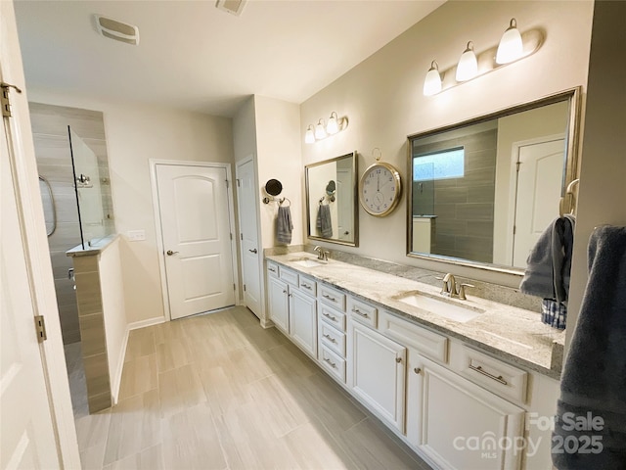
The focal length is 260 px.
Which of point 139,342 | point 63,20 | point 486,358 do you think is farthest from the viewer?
point 139,342

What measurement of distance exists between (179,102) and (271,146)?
3.87ft

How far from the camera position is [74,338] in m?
2.81

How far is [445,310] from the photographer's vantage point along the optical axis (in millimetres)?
1555

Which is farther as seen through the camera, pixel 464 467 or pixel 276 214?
pixel 276 214

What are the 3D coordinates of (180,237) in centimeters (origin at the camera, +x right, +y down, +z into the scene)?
(-168, 3, 331)

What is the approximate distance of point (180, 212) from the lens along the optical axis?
3.29m

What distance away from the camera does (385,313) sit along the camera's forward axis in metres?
1.49

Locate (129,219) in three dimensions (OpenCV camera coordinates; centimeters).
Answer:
(-213, -18, 303)

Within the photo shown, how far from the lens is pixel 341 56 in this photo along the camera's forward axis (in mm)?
2123

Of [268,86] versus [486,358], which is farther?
[268,86]

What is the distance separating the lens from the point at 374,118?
2.14 m

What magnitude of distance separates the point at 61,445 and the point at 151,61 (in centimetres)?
252

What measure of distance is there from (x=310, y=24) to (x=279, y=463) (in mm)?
2711

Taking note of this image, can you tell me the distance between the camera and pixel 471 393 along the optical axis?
1.12 m

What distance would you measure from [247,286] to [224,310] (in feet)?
1.61

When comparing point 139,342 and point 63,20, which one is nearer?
point 63,20

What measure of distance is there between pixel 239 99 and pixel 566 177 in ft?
9.57

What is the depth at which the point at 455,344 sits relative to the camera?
1153mm

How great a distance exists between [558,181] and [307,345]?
6.65 ft

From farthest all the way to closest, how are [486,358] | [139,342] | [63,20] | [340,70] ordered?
[139,342], [340,70], [63,20], [486,358]

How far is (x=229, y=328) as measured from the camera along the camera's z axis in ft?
10.1

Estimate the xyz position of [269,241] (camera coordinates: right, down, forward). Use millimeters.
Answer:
(-494, 72, 2957)
